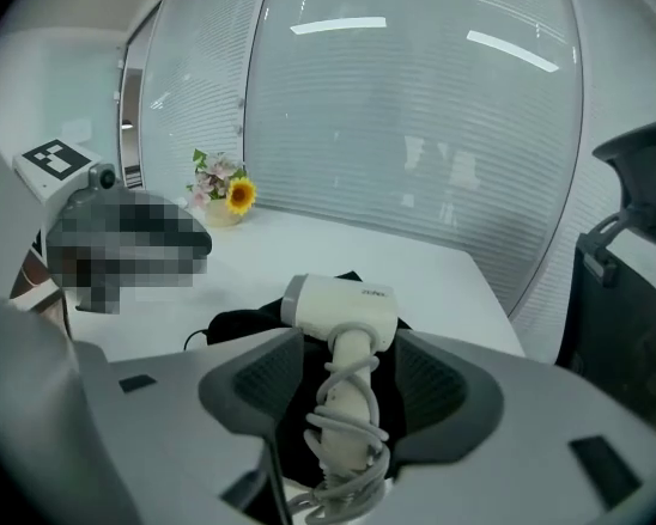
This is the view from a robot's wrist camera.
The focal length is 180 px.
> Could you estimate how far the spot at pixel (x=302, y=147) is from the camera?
0.491 meters
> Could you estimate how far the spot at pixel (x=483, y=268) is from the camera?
0.468 meters
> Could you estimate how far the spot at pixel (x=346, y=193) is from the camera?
0.518 meters
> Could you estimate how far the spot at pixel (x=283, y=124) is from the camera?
0.473 meters
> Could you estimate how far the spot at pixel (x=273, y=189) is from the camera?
0.595 meters
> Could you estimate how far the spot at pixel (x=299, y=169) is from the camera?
0.529 meters
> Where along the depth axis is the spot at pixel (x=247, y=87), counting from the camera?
0.436 meters
